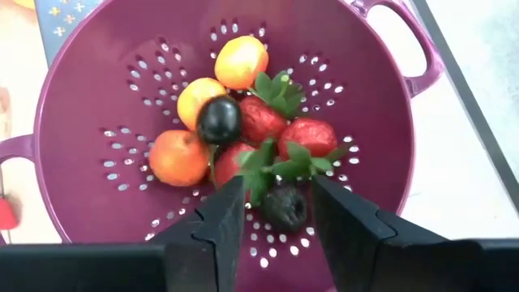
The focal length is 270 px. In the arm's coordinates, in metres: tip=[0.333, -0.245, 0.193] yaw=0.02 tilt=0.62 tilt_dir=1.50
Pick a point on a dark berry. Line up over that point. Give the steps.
Dark berry: pixel (285, 207)
Spot straight below the gripper: (276, 193)
Gap right in the image ≈ 0.004 m
Gap up in the image ≈ -0.006 m
Image right, in the arm's axes = (cos(yaw), sin(yaw)) = (cos(0.02), sin(0.02)) = (1.000, 0.020)
Image up, in the arm's axes = (-sin(yaw), cos(yaw)) = (-0.020, 1.000)
Move = gap right × image right + gap up × image up = 0.004 × (1.000, 0.020) + (-0.006) × (-0.020, 1.000) = (0.004, -0.006) m
New position = tip + move = (0.333, -0.245) + (0.004, -0.006) = (0.337, -0.251) m
Distance to move = √(0.004² + (-0.006)²) = 0.007 m
Lined up before the move (within 0.02 m)? 0.007 < 0.02, so yes
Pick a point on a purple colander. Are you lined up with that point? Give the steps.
Purple colander: pixel (72, 89)
Spot straight below the gripper: (276, 193)
Gap right in the image ≈ -0.088 m
Gap up in the image ≈ 0.041 m
Image right, in the arm's axes = (cos(yaw), sin(yaw)) = (cos(0.02), sin(0.02)) = (1.000, 0.020)
Image up, in the arm's axes = (-sin(yaw), cos(yaw)) = (-0.020, 1.000)
Move = gap right × image right + gap up × image up = -0.088 × (1.000, 0.020) + 0.041 × (-0.020, 1.000) = (-0.089, 0.039) m
New position = tip + move = (0.333, -0.245) + (-0.089, 0.039) = (0.244, -0.206) m
Distance to move = √((-0.089)² + 0.039²) = 0.097 m
Lined up (within 0.02 m)? 0.097 ≥ 0.02, so no
